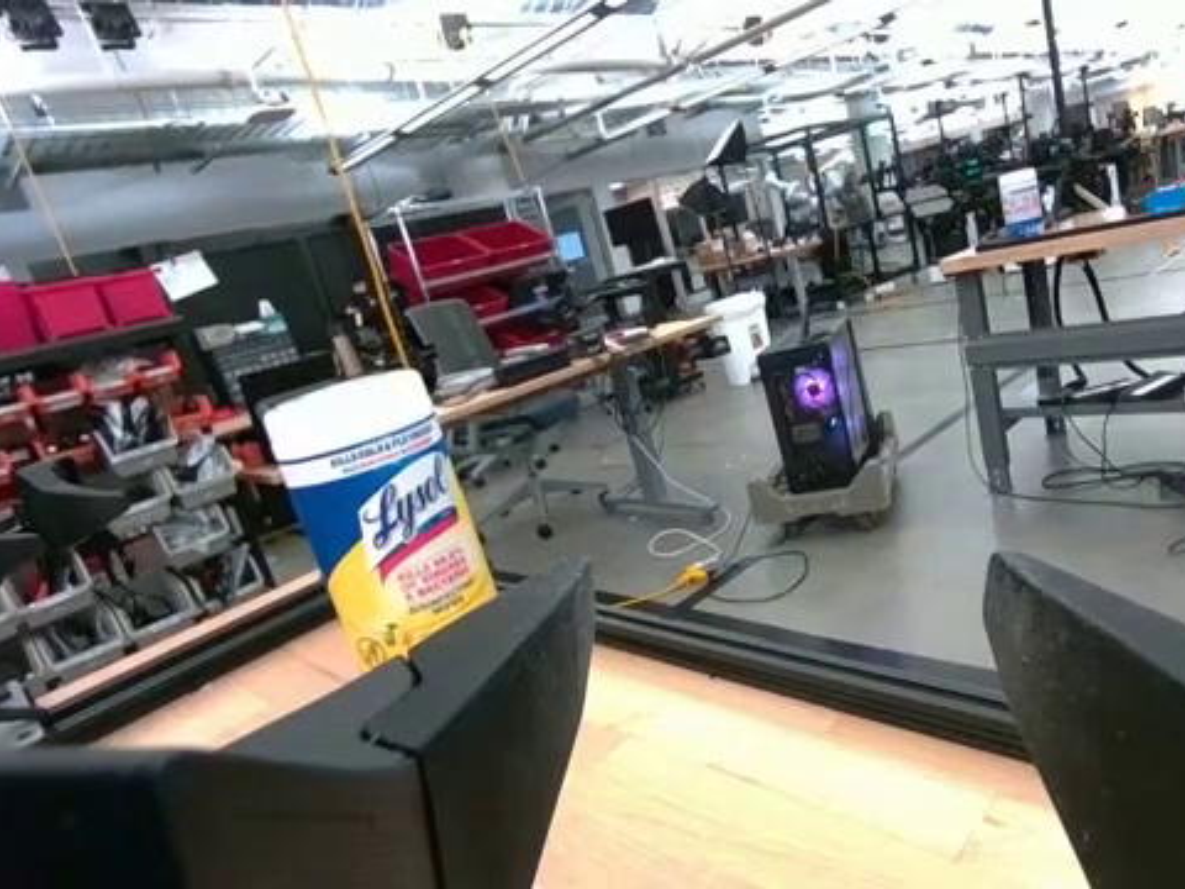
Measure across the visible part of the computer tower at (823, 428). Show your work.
Actual span: about 47.9 cm
Edge pixels: (804, 344), (838, 488)
Apparent span = sqrt((838 - 804)^2 + (488 - 344)^2) = 148 px
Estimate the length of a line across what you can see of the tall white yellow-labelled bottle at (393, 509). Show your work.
Actual span: about 9.8 cm
Edge pixels: (308, 540), (457, 486)
Apparent span = sqrt((457 - 308)^2 + (540 - 486)^2) = 158 px
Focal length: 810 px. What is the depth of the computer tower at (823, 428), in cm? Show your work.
Distance = focal length * actual span / apparent span = 810 * 47.9 / 148 = 262.2 cm
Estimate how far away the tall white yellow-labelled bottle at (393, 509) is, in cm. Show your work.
Distance = focal length * actual span / apparent span = 810 * 9.8 / 158 = 50.2 cm
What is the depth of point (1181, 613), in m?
1.77
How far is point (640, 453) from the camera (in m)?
3.11
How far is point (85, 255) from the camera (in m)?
4.08
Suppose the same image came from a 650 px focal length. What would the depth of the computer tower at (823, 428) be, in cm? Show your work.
Distance = focal length * actual span / apparent span = 650 * 47.9 / 148 = 210.4 cm
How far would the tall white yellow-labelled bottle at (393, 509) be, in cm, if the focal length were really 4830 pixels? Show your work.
Distance = focal length * actual span / apparent span = 4830 * 9.8 / 158 = 299.6 cm
